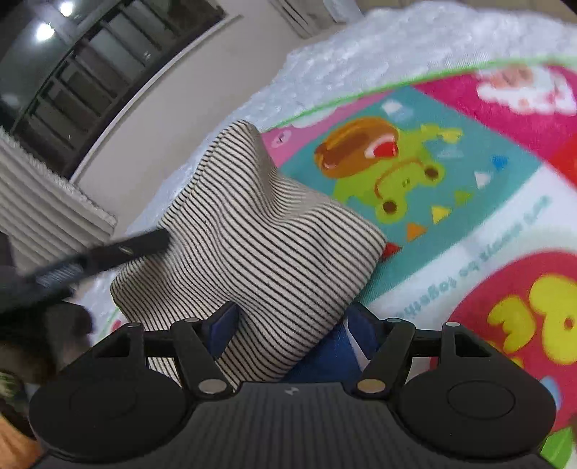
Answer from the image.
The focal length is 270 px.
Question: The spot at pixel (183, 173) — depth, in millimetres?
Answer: It's roughly 534 mm from the lens.

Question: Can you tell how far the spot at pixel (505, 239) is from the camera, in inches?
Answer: It's 5.0 in away.

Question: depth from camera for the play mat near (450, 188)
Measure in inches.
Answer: About 6.7 in.

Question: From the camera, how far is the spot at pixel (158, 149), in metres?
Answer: Around 1.272 m.

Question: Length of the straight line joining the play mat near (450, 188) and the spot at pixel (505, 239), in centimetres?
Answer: 5.9 cm

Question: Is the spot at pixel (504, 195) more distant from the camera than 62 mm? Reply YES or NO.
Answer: YES.

